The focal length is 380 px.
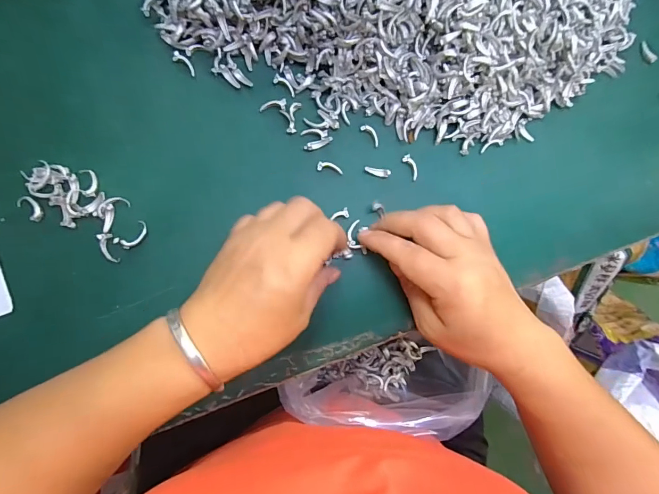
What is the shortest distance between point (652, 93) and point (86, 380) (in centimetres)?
48.1

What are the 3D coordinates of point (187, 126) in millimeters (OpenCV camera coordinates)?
(-109, -91, 291)

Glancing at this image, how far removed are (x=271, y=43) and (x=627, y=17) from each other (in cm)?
31.0

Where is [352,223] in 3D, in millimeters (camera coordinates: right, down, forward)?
(17, -18, 293)

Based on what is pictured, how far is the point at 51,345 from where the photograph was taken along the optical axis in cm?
27.0

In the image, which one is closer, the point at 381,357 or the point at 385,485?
the point at 385,485

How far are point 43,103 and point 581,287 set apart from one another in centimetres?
61.8

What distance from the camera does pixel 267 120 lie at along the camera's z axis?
0.297 m

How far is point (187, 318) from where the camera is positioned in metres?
0.217

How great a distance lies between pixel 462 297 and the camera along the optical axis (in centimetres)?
23.9

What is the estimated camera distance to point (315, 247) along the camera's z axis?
0.232 m

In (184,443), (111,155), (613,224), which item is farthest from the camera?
(184,443)

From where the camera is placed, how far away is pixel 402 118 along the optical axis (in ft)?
0.993

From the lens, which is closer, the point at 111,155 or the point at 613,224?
the point at 111,155

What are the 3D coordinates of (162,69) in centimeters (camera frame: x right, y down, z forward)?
(-12.7, -13.5, 29.1)

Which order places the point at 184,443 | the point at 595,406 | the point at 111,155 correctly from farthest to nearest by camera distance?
the point at 184,443 > the point at 111,155 > the point at 595,406

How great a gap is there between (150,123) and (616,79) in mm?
390

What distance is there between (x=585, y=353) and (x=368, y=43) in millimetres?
595

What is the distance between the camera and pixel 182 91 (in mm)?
291

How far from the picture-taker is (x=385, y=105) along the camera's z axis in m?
0.303

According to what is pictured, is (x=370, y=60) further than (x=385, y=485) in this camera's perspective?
Yes

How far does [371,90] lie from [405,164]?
64mm

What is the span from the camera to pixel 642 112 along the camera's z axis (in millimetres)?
336
